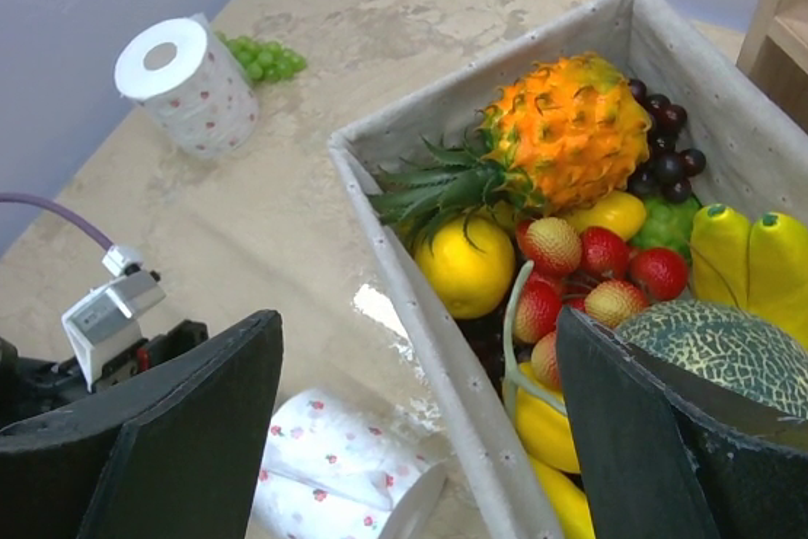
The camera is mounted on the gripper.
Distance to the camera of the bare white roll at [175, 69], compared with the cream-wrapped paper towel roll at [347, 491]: farther.
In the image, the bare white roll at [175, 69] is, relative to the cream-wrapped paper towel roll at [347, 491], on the left.
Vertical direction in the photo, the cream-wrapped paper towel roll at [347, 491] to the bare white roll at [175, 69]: up.
